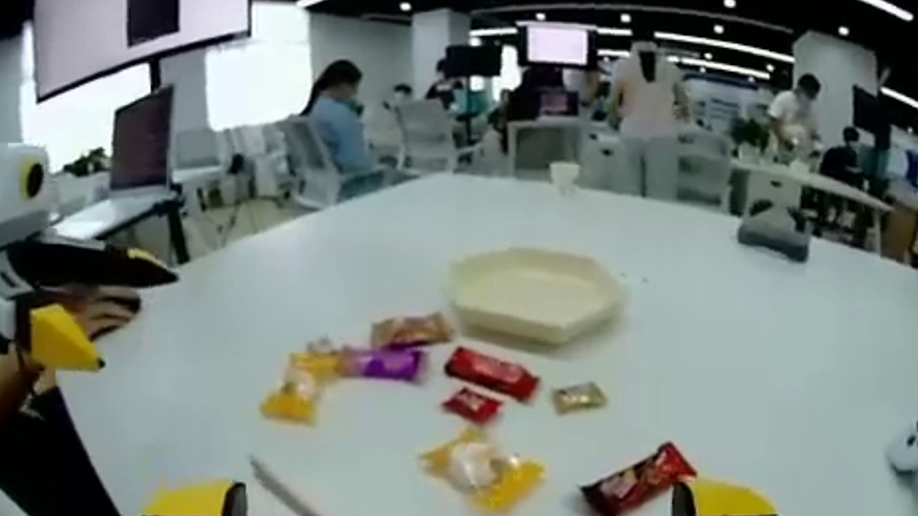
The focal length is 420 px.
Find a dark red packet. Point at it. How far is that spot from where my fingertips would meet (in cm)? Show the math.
Where the fingertips would meet: at (494, 462), depth ~ 12.8 cm
Dark red packet: at (472, 366), depth ~ 36.8 cm
Ahead = object depth - fingertip depth = 36.8 - 12.8 = 24.0 cm
Right of the fingertips ~ 0.0 cm
Down from the fingertips ~ 1.1 cm
Straight-line distance = sqrt(ahead**2 + right**2 + down**2) = sqrt(24.0**2 + 0.0**2 + 1.1**2) = 24.0 cm
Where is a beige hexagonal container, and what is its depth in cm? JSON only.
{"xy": [546, 296], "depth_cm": 50.6}
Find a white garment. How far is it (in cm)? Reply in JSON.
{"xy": [647, 106], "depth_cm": 206.6}
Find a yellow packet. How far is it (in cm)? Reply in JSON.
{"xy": [498, 479], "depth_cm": 25.4}
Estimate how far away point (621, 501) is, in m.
0.229
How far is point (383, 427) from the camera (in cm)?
31.4
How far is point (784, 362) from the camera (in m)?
0.362
